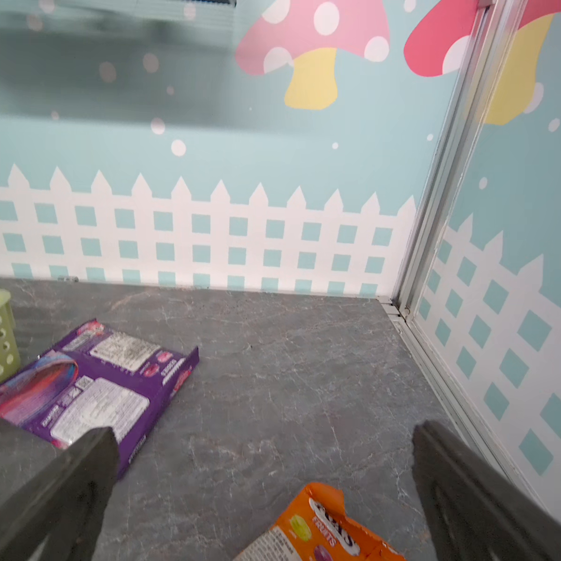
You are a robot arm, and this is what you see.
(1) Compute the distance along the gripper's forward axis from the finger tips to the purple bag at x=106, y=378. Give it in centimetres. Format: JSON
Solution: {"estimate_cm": 17.6}
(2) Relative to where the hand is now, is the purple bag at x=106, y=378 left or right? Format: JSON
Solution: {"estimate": "left"}
